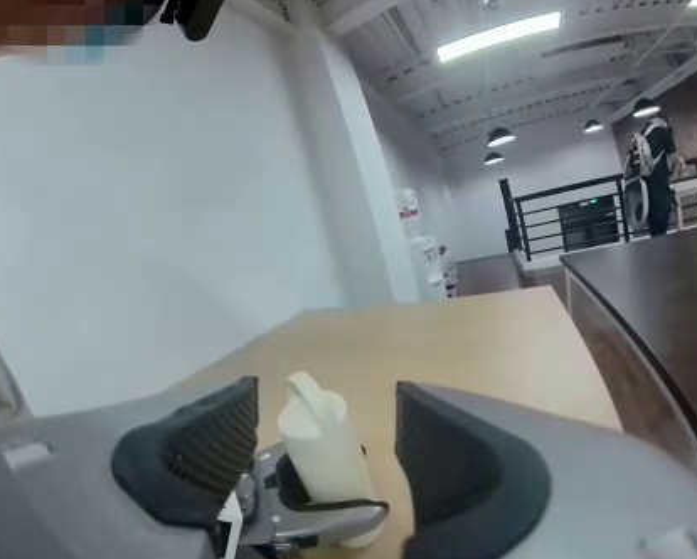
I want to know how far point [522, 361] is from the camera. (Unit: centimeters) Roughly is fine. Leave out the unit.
45
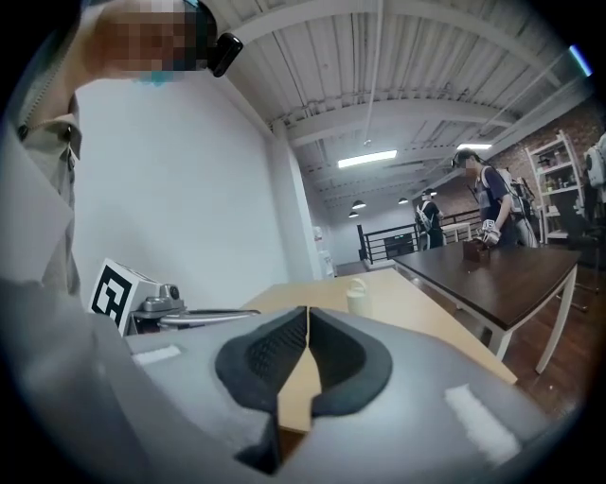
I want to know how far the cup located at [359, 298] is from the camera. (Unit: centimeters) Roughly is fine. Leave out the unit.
30
